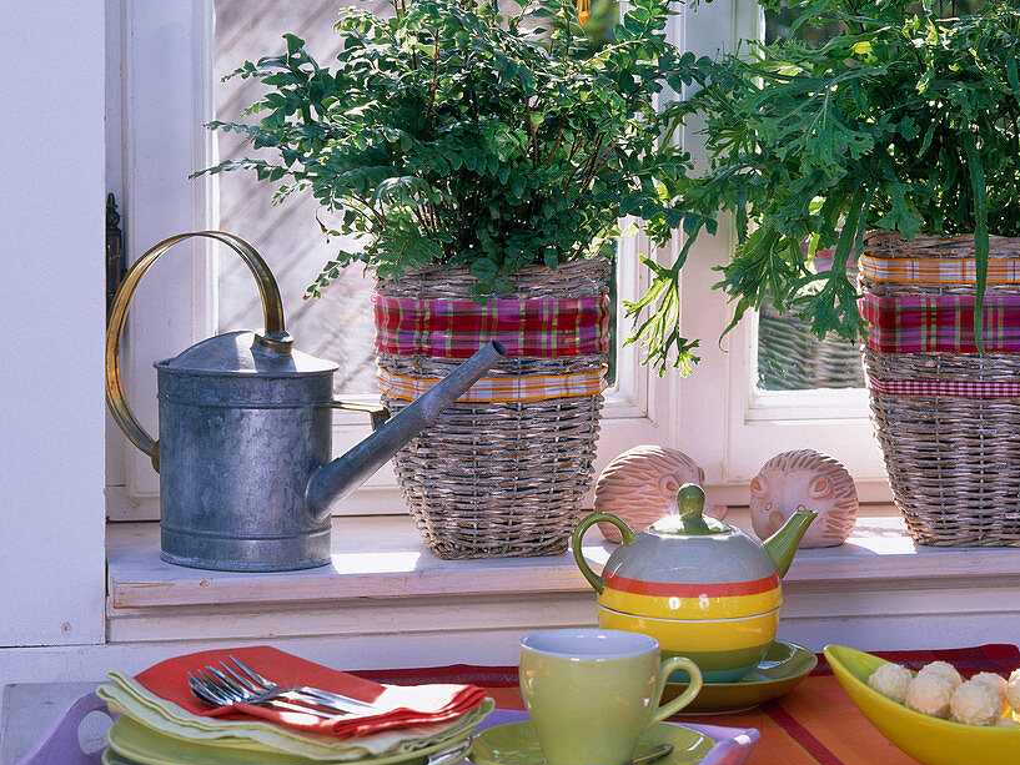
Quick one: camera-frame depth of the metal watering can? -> 1.66 metres
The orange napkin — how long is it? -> 0.21 metres
